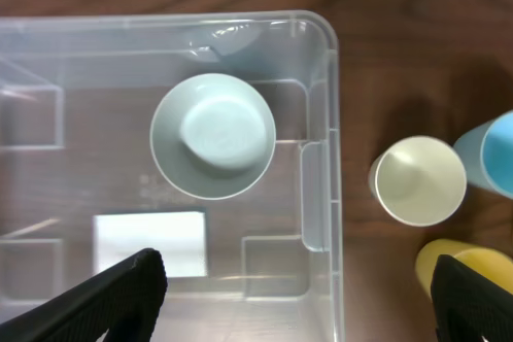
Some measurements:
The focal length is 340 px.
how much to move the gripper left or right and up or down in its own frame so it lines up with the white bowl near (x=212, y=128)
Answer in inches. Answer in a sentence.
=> To center the white bowl near (x=212, y=128) on the tool axis, the gripper moves 3.5 in to the left and 1.9 in down.
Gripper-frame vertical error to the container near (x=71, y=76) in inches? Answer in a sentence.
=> The gripper-frame vertical offset from the gripper line to the container near (x=71, y=76) comes out to 0.2 in up.
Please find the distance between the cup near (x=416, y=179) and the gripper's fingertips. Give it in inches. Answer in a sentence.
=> Right now, the cup near (x=416, y=179) is 10.3 in from the gripper tips.
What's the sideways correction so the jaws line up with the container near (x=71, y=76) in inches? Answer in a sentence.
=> The sideways correction needed to align the end effector with the container near (x=71, y=76) is 9.1 in to the left.
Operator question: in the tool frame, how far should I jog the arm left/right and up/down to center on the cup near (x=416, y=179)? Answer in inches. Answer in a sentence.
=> The sideways and vertical offset from the gripper's axis to the cup near (x=416, y=179) is 4.7 in to the right and 3.3 in down.
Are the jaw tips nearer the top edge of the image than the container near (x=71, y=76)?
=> No.
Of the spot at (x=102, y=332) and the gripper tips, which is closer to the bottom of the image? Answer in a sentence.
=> The spot at (x=102, y=332) is closer to the bottom edge than the gripper tips.
